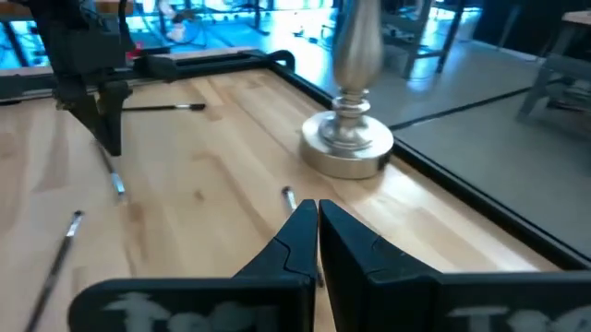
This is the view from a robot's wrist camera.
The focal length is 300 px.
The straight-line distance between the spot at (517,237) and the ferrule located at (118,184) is 46 centimeters.
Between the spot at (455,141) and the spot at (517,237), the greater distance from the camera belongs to the spot at (455,141).
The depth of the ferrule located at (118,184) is 36 centimeters.
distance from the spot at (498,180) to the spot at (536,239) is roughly 178 centimeters
